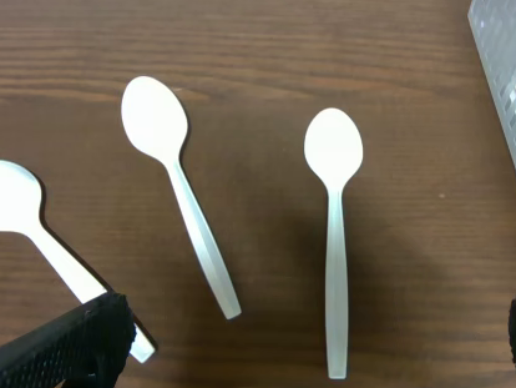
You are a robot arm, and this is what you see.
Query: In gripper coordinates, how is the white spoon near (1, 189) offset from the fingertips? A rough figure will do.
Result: 18 cm to the left / 4 cm down / 14 cm forward
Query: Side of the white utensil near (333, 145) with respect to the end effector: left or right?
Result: Right
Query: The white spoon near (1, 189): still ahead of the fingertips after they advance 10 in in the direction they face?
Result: Nope
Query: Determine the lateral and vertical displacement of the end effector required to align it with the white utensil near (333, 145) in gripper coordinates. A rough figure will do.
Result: 1 cm to the right / 3 cm down
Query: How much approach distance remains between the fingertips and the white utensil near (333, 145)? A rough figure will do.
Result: 17 cm
